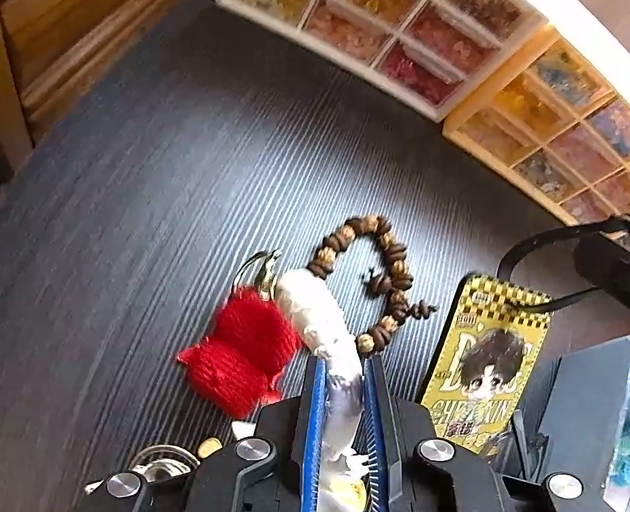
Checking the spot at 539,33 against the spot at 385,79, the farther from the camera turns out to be the spot at 385,79.
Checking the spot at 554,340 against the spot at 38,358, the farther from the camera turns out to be the spot at 554,340.
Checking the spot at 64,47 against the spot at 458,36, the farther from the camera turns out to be the spot at 64,47.
